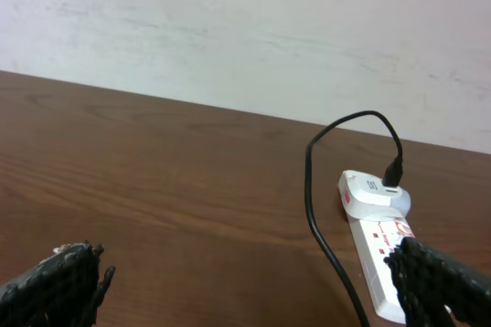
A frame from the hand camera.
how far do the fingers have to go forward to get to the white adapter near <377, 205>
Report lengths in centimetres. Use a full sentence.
The axial distance from the jaws to the white adapter near <377, 205> is 20.6 centimetres.
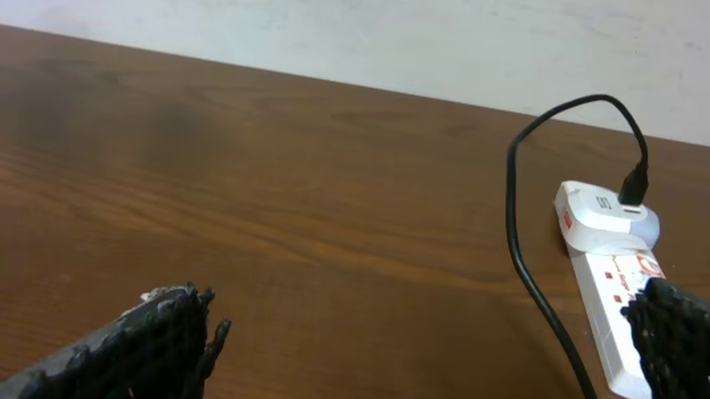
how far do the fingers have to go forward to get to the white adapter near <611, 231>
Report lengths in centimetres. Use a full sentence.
The axial distance from the jaws to the white adapter near <611, 231> is 20.8 centimetres.
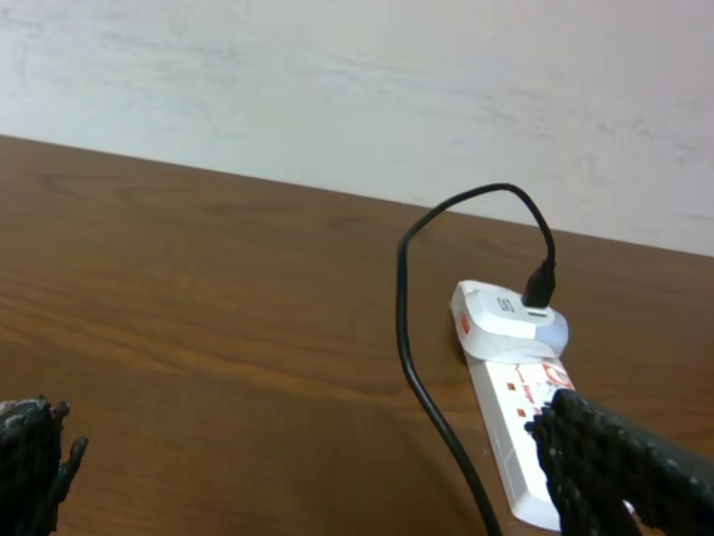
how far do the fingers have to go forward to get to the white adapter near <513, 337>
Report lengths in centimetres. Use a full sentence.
The axial distance from the jaws to the white adapter near <513, 337> is 20.6 centimetres.
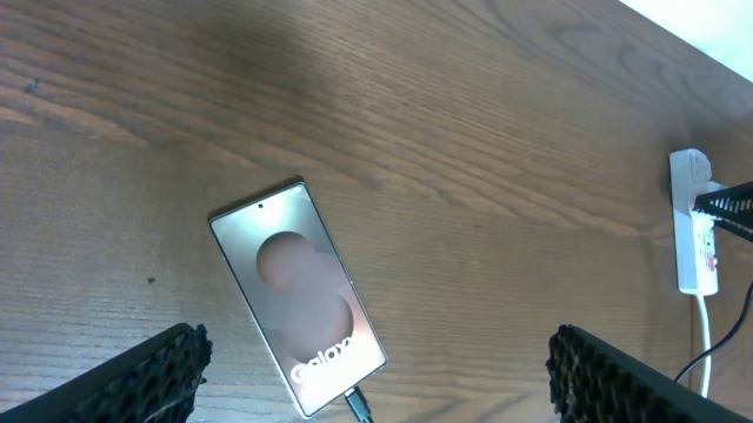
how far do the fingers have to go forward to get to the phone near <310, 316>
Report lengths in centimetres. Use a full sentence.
The axial distance from the jaws to the phone near <310, 316> is 16.1 centimetres.
